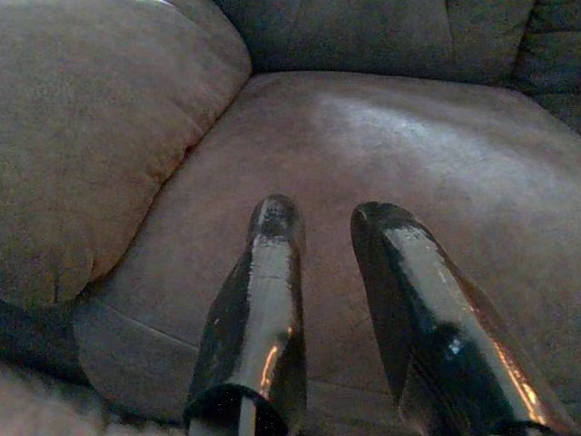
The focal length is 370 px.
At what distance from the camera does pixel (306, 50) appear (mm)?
593 mm
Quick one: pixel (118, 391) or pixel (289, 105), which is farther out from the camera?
Pixel (289, 105)
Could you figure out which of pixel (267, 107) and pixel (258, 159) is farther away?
Pixel (267, 107)
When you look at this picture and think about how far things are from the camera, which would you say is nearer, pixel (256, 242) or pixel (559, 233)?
Pixel (256, 242)
